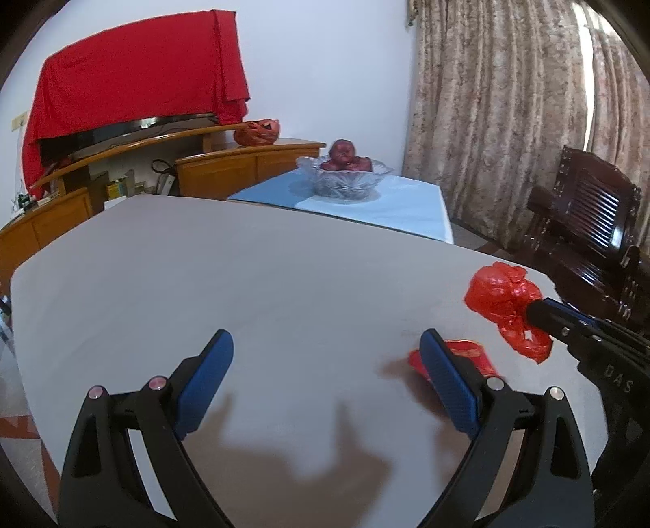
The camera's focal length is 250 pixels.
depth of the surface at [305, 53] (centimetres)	129.8
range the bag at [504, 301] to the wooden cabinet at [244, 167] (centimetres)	124.7
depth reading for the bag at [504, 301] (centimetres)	14.0
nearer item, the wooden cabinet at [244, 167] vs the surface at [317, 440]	surface at [317, 440]
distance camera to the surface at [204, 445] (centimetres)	14.4
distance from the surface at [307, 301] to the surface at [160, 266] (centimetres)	25.6
